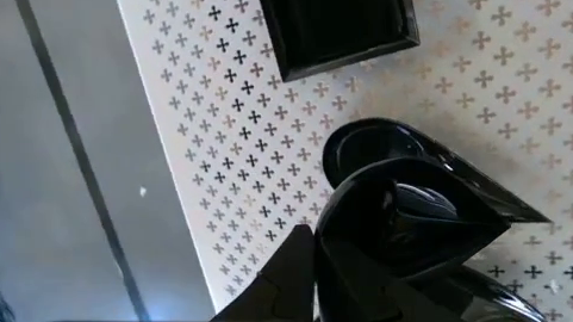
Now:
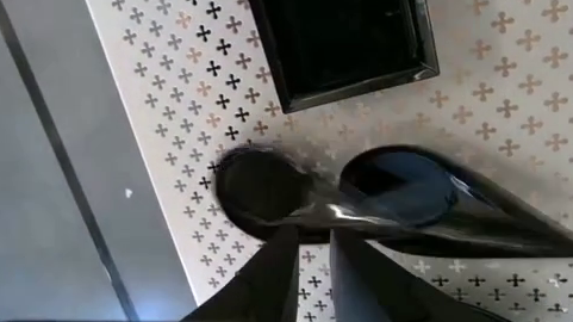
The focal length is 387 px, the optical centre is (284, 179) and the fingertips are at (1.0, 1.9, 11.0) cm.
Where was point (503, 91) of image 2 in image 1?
[479, 62]
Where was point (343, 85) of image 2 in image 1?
[336, 57]
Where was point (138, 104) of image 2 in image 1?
[155, 78]
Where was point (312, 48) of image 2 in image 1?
[309, 23]
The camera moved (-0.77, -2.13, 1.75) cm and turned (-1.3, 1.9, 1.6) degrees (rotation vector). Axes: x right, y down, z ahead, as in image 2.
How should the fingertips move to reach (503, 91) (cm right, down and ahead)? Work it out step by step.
In image 1: (479, 62)
Lens distortion: small
Without the rotation = (479, 62) rotated by (1.3, -1.9, -1.6) degrees = (461, 49)
Parallax in x = 461 − 503 = -42 px
Pixels from centre = 461 − 284 = 177 px
Depth = (focal length × move right − pixels from centre × move ahead) / parallax = (387 × (-0.77) − 177 × 1.75) / (-42) = (-297.99 − 309.75) / (-42) = -607.74 / (-42) = 14.5 cm
Right of the camera = (x − centre x) × depth / focal length = (503 − 284) × 14.5 / 387 = 8.2 cm
Down from the camera = (y − centre y) × depth / focal length = (91 − 179) × 14.5 / 387 = -3.3 cm
From the fingertips = (right, down, depth) − fingertips = (8.2, -3.3, 14.5) − (1.0, 1.9, 11.0) = (7.2, -5.2, 3.5) cm
Is that point where the fingertips would close? no
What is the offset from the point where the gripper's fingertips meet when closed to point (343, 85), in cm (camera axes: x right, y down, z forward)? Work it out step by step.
In image 1: (336, 57)
Lens distortion: small
Without the rotation = (336, 57) rotated by (1.3, -1.9, -1.6) degrees = (320, 47)
Parallax in y = 47 − 85 = -38 px
Pixels from centre = 47 − 179 = -132 px
Depth = (focal length × move down − pixels from centre × move ahead) / parallax = (387 × (-2.13) − (-132) × 1.75) / (-38) = (-824.31 − (-231)) / (-38) = -593.31 / (-38) = 15.6 cm
Right of the camera = (x − centre x) × depth / focal length = (343 − 284) × 15.6 / 387 = 2.4 cm
Down from the camera = (y − centre y) × depth / focal length = (85 − 179) × 15.6 / 387 = -3.8 cm
From the fingertips = (right, down, depth) − fingertips = (2.4, -3.8, 15.6) − (1.0, 1.9, 11.0) = (1.4, -5.7, 4.6) cm
Is that point where the fingertips would close? no
